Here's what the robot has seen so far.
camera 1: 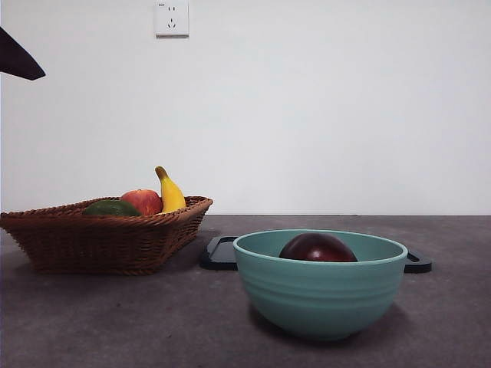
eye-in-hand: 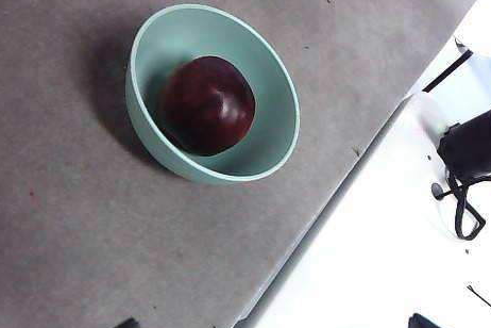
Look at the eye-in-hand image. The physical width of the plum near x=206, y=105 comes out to 5.9 cm.
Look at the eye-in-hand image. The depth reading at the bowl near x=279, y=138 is 33.3 cm.
